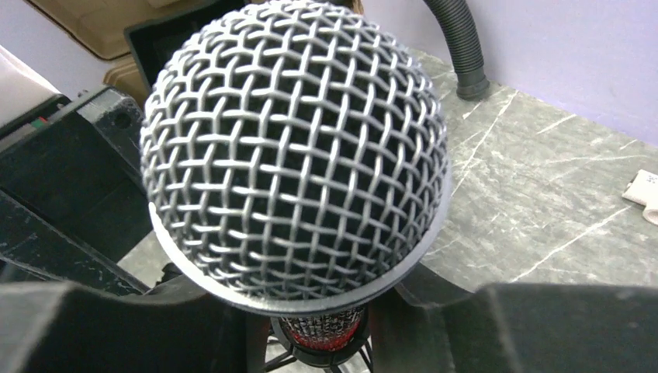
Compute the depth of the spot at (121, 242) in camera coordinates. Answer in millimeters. 200
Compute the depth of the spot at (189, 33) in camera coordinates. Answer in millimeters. 522
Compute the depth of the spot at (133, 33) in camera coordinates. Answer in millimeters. 510
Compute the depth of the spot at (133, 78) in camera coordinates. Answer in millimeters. 573
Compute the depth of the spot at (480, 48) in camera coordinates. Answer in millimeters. 526
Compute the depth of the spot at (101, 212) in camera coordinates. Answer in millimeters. 179
